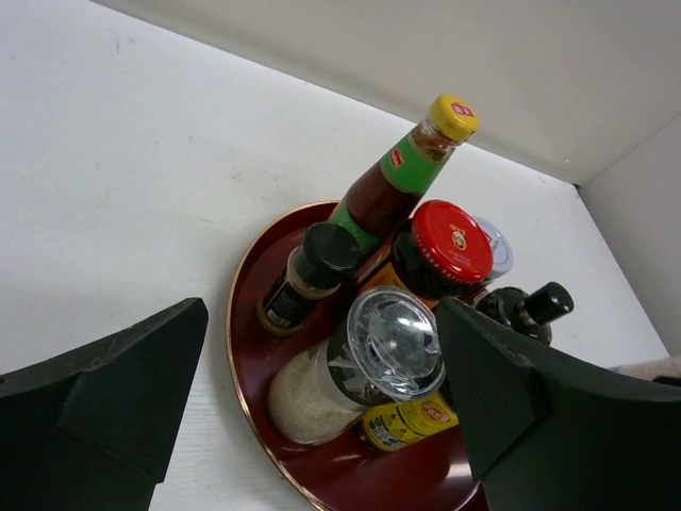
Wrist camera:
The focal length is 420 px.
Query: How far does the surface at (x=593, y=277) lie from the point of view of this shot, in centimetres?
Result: Roughly 64.7 centimetres.
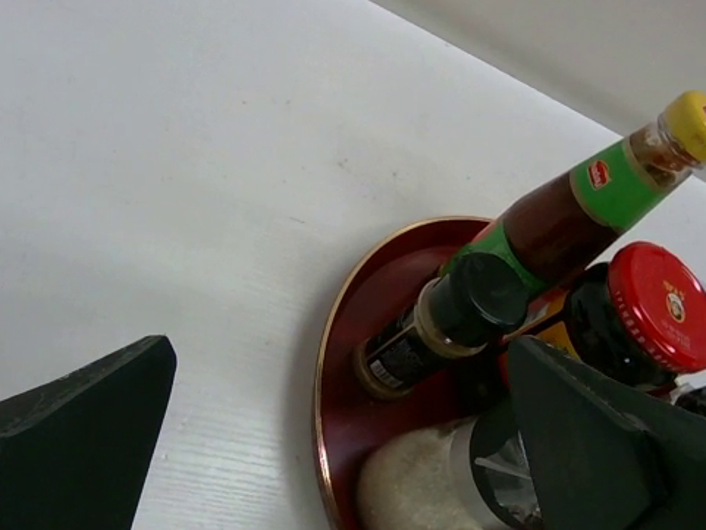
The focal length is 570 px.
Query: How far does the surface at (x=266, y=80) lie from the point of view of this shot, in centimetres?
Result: Roughly 41.2 centimetres.
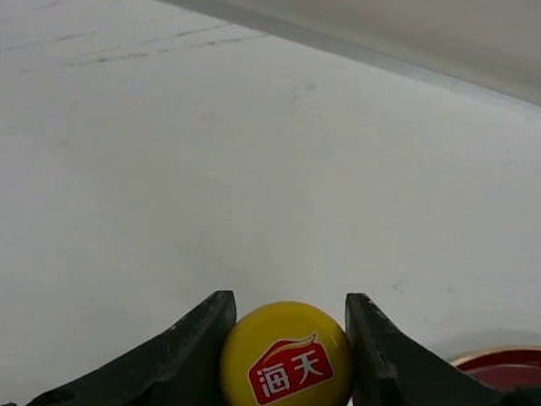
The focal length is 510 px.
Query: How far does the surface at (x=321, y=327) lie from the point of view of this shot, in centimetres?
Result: Roughly 11.6 centimetres.
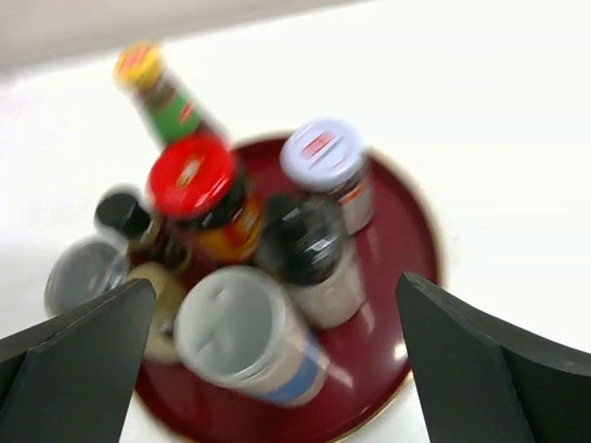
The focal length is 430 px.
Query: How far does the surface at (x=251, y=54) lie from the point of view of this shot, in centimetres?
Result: Roughly 55.9 centimetres.
